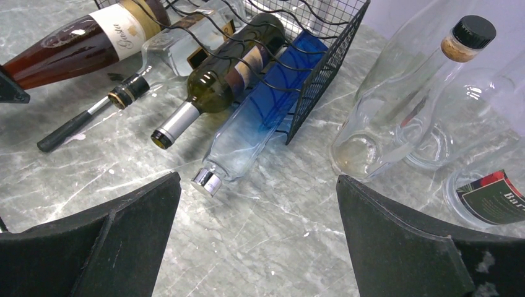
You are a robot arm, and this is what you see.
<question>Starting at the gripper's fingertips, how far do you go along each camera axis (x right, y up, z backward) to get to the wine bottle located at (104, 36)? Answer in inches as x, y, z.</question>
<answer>(-9.3, 7.2, -9.8)</answer>
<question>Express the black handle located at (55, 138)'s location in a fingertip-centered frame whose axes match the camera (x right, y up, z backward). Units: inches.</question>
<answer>(-11.9, 1.2, -9.4)</answer>
